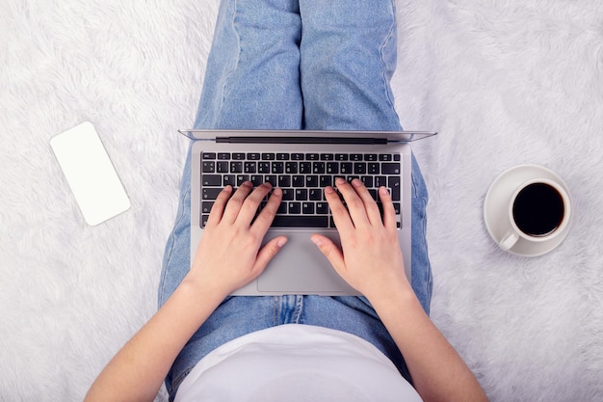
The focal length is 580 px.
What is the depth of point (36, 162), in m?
0.96
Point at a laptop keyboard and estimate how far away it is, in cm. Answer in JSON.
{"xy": [299, 179], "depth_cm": 77.7}
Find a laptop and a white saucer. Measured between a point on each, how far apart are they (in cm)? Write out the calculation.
Laptop: pixel (301, 193), depth ≈ 77.9 cm
White saucer: pixel (503, 202), depth ≈ 88.3 cm
Difference across the image ≈ 30.6 cm
Depth difference = 88.3 - 77.9 = 10.4 cm
Distance = √(difference across the image² + depth difference²) = √(30.6² + 10.4²) = 32.3 cm
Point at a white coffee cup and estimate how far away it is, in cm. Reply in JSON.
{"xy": [537, 214], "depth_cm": 84.6}
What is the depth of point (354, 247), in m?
0.75
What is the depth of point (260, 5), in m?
0.85
